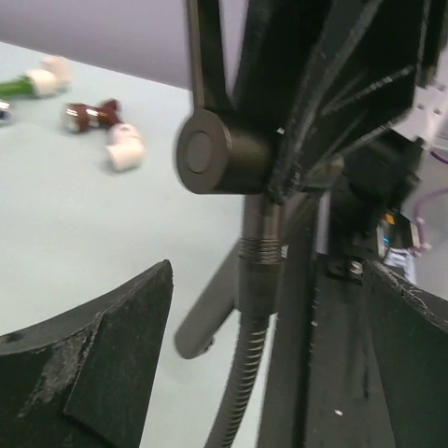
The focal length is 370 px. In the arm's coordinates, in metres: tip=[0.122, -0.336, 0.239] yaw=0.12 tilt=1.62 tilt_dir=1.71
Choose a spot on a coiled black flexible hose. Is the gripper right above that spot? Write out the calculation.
Coiled black flexible hose: at (252, 327)
Where the gripper would land: (263, 279)
Gap right in the picture ≈ -0.001 m
Gap up in the picture ≈ -0.010 m
Picture right, in the arm's axes = (cos(yaw), sin(yaw)) = (cos(0.12), sin(0.12)) = (0.993, 0.120)
Picture up, in the arm's axes = (-sin(yaw), cos(yaw)) = (-0.120, 0.993)
Move = gap right × picture right + gap up × picture up = -0.001 × (0.993, 0.120) + (-0.010) × (-0.120, 0.993) = (0.000, -0.010) m
New position = tip + move = (0.122, -0.336) + (0.000, -0.010) = (0.122, -0.346) m
Length of the move = √(0.000² + (-0.010)²) = 0.010 m
Lined up (within 0.02 m)? 0.010 < 0.02, so yes
